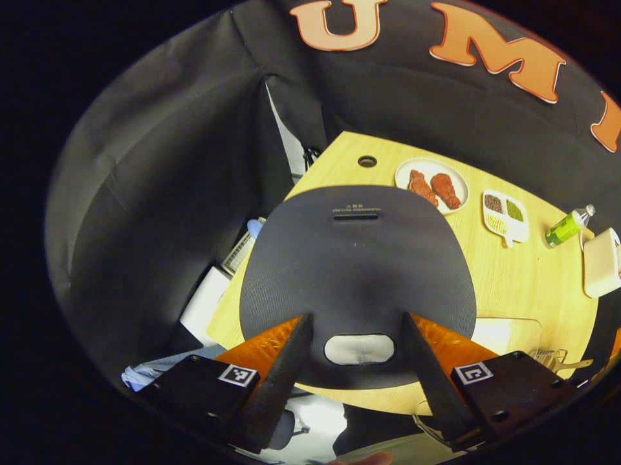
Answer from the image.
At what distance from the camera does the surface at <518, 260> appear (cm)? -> around 30.8 cm
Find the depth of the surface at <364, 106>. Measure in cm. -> around 58.3 cm
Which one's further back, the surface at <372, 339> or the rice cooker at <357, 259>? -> the rice cooker at <357, 259>
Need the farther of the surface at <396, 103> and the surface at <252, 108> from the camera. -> the surface at <252, 108>
